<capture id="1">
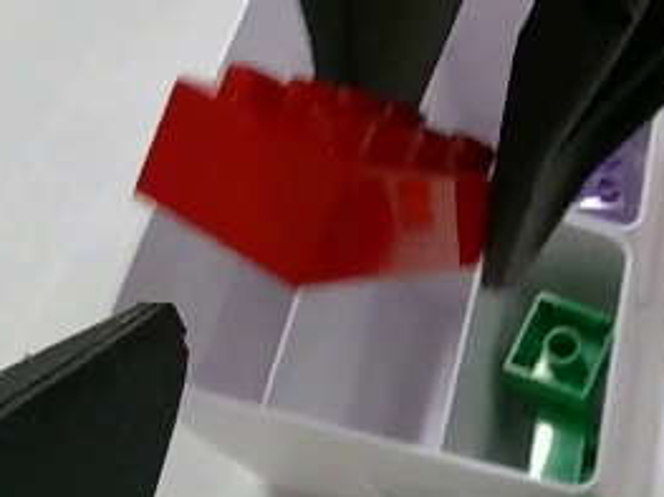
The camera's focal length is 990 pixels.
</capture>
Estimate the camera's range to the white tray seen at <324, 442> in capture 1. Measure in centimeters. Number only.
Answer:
32.4
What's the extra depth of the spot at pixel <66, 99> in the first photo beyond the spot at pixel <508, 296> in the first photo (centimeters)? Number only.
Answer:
19.7
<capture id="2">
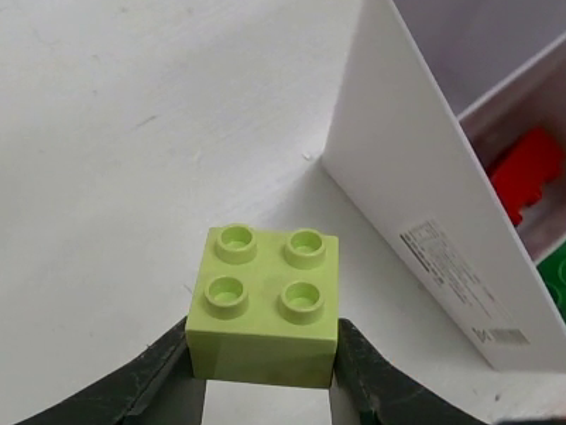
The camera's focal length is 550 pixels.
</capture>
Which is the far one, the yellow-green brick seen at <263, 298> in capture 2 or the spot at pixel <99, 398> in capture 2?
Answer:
yellow-green brick seen at <263, 298> in capture 2
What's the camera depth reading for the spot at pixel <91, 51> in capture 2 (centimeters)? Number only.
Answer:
29.0
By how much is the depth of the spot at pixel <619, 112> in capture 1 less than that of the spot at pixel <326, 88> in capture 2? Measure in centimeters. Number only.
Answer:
10.7
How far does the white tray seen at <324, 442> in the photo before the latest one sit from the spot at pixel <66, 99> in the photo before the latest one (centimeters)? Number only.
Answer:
31.0
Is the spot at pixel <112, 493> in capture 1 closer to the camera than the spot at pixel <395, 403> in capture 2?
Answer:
No.
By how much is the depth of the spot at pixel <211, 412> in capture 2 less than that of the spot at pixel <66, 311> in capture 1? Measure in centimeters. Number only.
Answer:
25.2
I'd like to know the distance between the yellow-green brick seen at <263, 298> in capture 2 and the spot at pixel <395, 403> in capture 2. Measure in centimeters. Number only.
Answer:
4.3
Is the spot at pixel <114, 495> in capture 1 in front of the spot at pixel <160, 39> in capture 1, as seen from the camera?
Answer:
Yes.
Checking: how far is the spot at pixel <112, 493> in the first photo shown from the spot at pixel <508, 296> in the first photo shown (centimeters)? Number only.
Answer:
25.1
